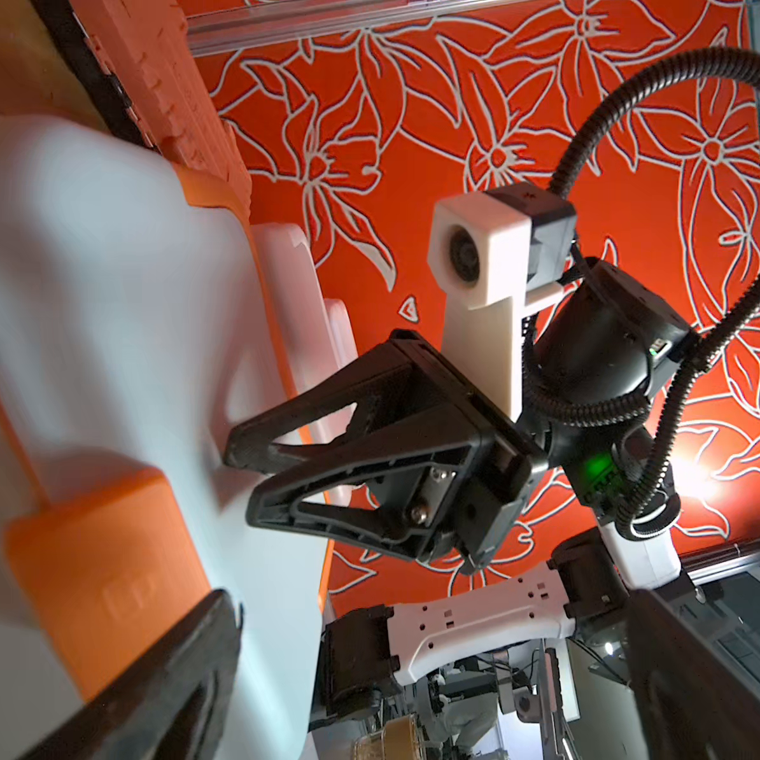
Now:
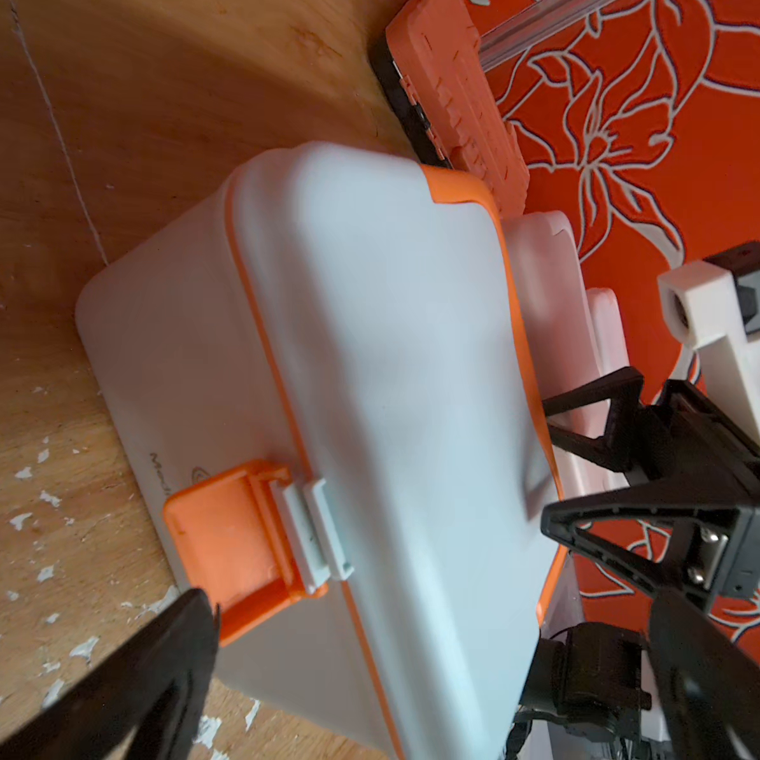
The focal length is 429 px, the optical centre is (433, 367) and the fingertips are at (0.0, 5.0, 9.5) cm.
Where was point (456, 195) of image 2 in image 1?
[208, 199]
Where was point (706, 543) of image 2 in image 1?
[433, 482]
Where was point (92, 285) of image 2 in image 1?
out of view
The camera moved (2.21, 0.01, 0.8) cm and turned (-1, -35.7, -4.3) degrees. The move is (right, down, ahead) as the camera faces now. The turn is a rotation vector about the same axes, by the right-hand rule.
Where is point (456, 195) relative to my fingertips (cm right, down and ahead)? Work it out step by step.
Same point in image 1: (208, 199)
Lens distortion: small
With the camera's turn undone = (208, 199) rotated by (1, 35.7, 4.3) degrees = (505, 202)
Parallax in x = 505 - 456 = 49 px
Pixels from centre = 505 - 433 = 72 px
Depth = (focal length * move right - pixels from centre * move ahead) / parallax = (429 * 2.21 - 72 * 0.8) / 49 = (948.09 - 57.6) / 49 = 890.49 / 49 = 18.2 cm
Right of the camera ~ 0.9 cm
Down from the camera ~ -6.8 cm
From the fingertips = (right, down, depth) - fingertips = (0.9, -6.8, 18.2) - (0.0, 5.0, 9.5) = (0.9, -11.8, 8.7) cm
Between the fingers? no
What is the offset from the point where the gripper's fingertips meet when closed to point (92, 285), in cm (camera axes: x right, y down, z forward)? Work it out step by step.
Same point in image 1: out of view, so can't triangulate
Depth by eye ~ 17.8 cm
Right of the camera ~ -14.2 cm
Down from the camera ~ -3.2 cm
From the fingertips = (right, down, depth) - fingertips = (-14.2, -3.2, 17.8) - (0.0, 5.0, 9.5) = (-14.2, -8.2, 8.3) cm
Between the fingers? no
